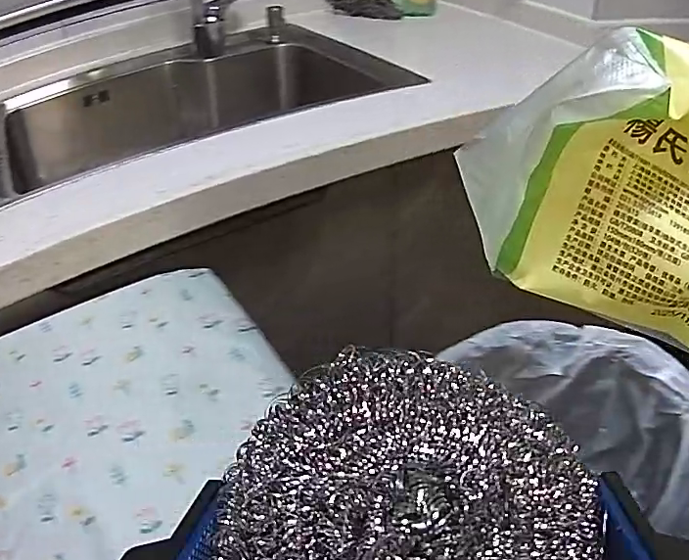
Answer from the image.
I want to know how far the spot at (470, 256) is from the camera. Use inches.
It's about 34.1 inches away.
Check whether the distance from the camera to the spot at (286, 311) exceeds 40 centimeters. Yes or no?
Yes.
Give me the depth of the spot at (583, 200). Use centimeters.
It's roughly 16.5 centimeters from the lens.
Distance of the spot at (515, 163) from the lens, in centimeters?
That's 17.1 centimeters.
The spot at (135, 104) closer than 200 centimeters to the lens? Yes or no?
Yes.
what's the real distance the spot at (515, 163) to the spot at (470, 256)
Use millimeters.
Straight line: 708 millimeters.
